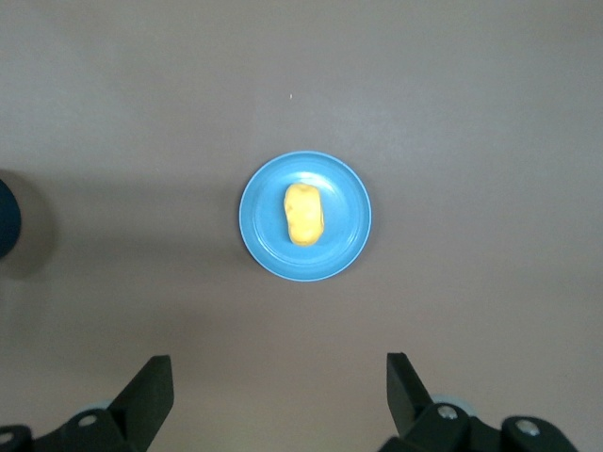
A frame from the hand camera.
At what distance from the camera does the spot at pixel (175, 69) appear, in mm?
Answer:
The depth is 527 mm.
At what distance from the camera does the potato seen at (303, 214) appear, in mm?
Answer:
The depth is 516 mm.
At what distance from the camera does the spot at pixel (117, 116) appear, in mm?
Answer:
The depth is 539 mm.
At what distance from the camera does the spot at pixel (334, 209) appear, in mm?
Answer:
The depth is 560 mm.
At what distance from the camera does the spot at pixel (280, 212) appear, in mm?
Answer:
The depth is 560 mm.
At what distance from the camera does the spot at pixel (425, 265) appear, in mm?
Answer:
The depth is 582 mm.
